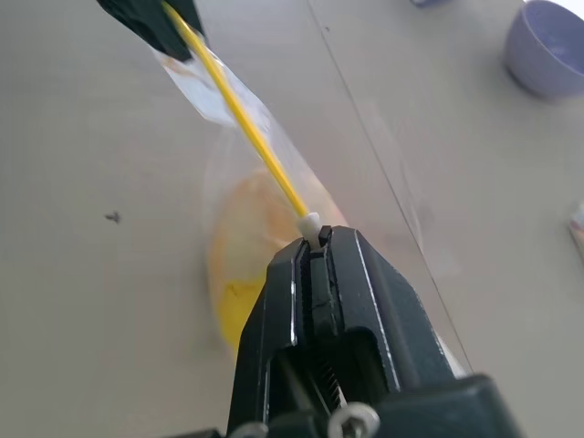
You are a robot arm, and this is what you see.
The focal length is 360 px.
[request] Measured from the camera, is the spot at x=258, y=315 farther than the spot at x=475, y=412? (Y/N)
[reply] Y.
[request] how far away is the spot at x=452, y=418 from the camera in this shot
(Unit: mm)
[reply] 45 millimeters.
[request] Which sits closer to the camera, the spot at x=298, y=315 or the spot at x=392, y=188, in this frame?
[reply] The spot at x=298, y=315.
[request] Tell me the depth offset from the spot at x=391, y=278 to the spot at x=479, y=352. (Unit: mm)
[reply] 208 millimeters.
